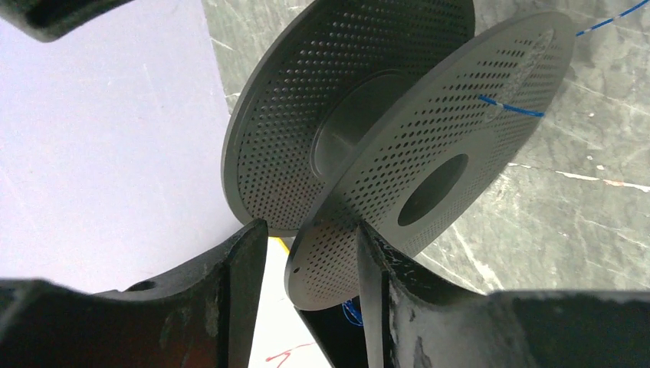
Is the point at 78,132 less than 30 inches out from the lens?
Yes
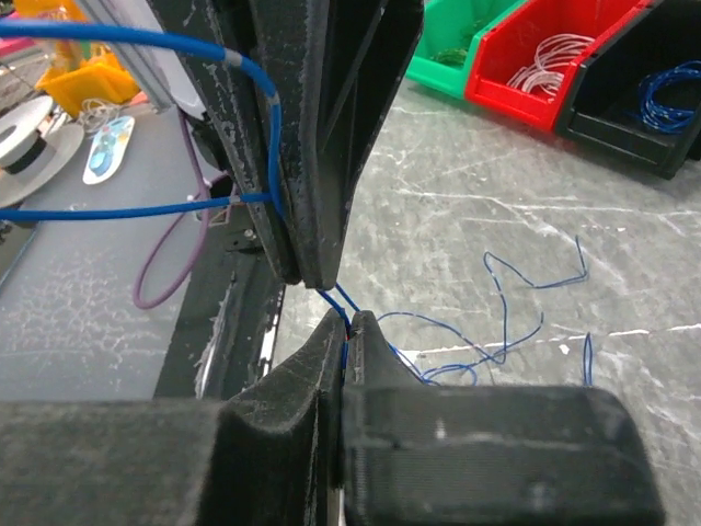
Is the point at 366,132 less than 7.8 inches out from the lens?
Yes
